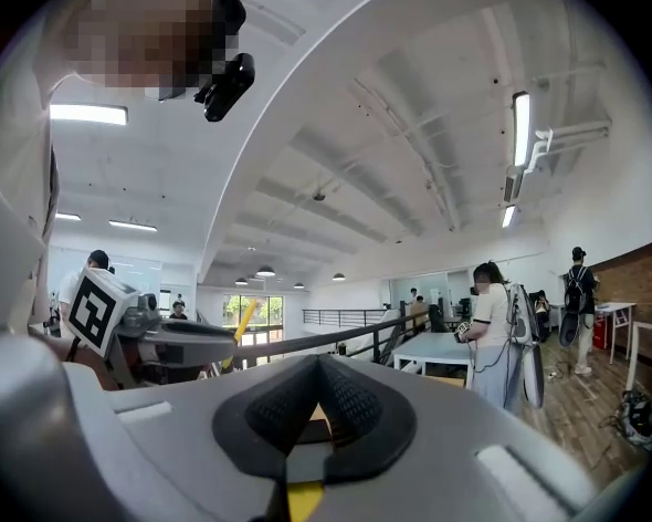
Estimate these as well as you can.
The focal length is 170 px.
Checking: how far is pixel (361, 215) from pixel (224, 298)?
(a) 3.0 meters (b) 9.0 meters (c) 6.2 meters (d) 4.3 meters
c
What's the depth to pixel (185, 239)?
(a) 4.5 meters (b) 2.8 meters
a
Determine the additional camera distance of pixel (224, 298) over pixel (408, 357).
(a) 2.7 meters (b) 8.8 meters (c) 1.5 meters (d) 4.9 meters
d
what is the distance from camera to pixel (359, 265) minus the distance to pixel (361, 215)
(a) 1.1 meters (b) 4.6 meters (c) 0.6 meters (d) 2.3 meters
d
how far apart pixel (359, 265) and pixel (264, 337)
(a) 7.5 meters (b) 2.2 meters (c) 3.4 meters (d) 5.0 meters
d
